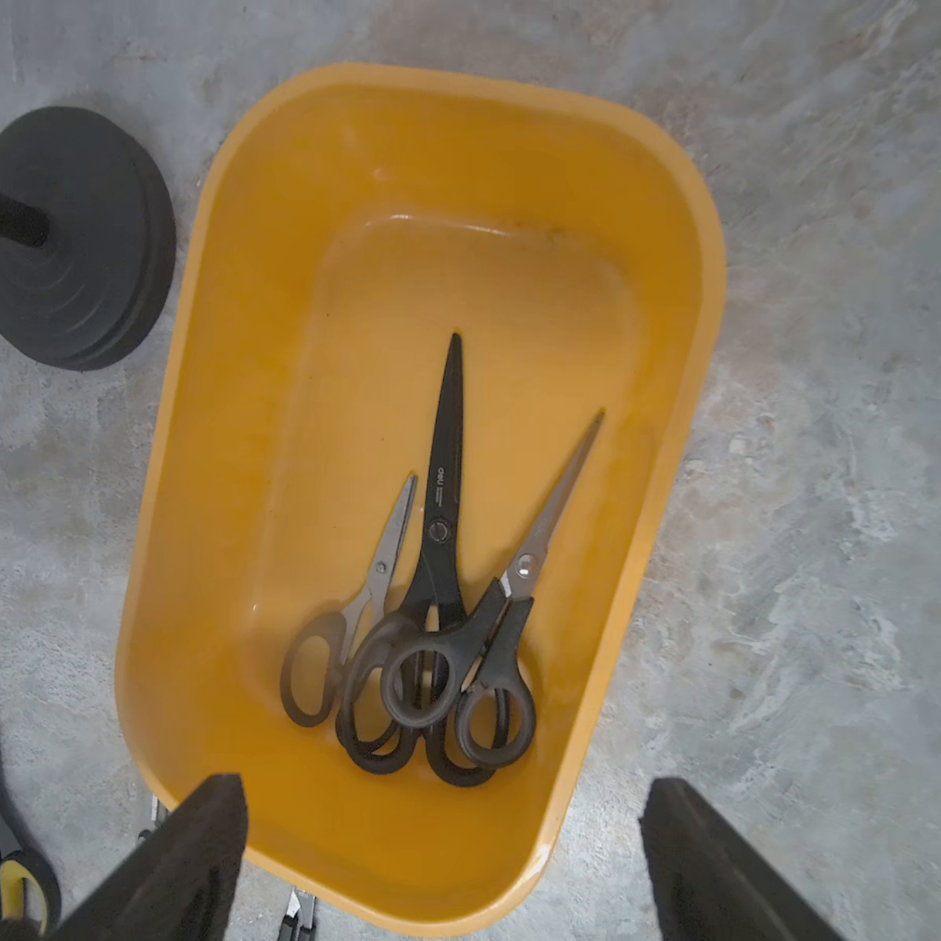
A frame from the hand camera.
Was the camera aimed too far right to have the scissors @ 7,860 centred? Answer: Yes.
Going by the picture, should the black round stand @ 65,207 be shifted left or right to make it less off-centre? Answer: Right.
